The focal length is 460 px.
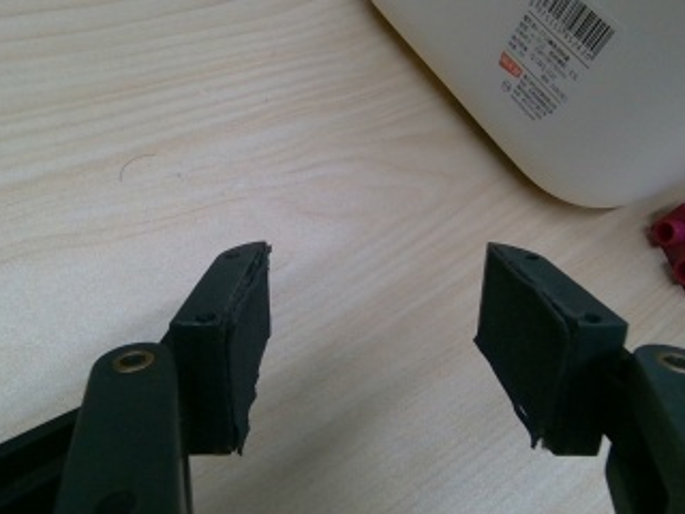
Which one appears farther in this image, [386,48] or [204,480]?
[386,48]

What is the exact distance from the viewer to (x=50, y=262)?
0.416 feet

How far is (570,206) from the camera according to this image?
0.177 m

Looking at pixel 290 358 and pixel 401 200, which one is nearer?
pixel 290 358

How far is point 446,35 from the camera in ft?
0.554

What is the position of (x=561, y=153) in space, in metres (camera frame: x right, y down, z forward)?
(0.071, -0.034, 0.150)

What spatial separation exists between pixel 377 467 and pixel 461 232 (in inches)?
3.22

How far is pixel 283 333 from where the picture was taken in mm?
130

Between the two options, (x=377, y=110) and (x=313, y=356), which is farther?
(x=377, y=110)

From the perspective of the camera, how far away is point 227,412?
7.2 cm

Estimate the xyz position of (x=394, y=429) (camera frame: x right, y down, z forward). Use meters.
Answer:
(0.014, 0.046, 0.122)

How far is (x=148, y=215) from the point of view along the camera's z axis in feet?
0.459

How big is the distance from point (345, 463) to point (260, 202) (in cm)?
8.2

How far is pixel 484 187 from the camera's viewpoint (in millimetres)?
173

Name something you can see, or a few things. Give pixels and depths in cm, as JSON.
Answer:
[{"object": "bin wall", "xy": [656, 97], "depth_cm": 12.5}]

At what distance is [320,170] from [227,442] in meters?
0.107

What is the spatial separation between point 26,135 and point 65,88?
0.024 meters

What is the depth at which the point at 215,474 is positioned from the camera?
0.357ft
